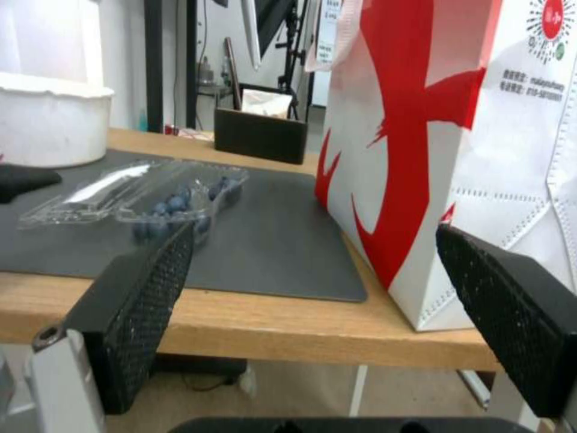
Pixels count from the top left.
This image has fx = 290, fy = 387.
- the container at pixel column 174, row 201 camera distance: 35.3cm
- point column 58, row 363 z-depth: 6.2cm
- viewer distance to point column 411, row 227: 23.5cm
